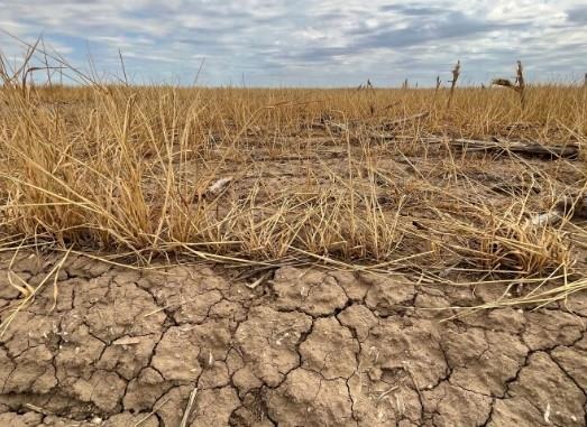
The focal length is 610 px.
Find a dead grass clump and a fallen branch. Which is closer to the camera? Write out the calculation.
Dead grass clump: at (523, 249), depth ≈ 140.3 cm
Fallen branch: at (519, 148), depth ≈ 220.6 cm
Comparison: 140.3 < 220.6
Closer to the camera: dead grass clump
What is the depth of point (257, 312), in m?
1.343
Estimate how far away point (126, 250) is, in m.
1.522
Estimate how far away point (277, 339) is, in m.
1.298
